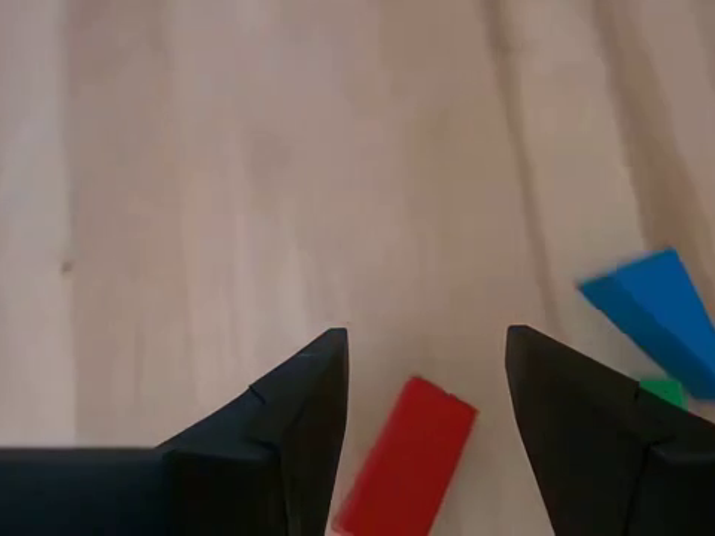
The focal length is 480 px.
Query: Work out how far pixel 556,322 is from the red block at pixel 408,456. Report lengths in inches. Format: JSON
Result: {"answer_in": 3.1}
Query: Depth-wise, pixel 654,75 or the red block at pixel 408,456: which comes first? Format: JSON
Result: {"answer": "red block at pixel 408,456"}
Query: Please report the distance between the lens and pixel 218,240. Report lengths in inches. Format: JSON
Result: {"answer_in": 7.8}
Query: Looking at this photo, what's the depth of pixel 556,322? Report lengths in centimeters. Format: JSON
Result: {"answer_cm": 18.5}
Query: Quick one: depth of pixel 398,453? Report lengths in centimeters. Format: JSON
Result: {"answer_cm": 15.7}
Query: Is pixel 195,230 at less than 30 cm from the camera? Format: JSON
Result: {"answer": true}
